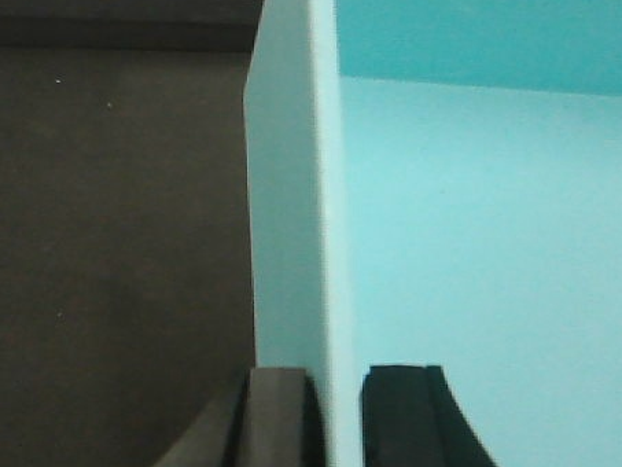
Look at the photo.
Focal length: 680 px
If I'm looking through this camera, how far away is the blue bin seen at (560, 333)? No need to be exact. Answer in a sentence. The distance between the camera and the blue bin seen at (560, 333) comes out to 22 cm.
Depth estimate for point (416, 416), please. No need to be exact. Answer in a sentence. Point (416, 416) lies at roughly 9 cm from the camera.
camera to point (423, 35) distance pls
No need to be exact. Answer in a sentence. Point (423, 35) sits 23 cm from the camera.
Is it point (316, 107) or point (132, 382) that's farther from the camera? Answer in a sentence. Of point (316, 107) and point (132, 382), the one sitting further away is point (132, 382).
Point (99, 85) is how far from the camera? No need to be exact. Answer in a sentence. Point (99, 85) is at a depth of 79 cm.
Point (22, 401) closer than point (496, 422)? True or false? false
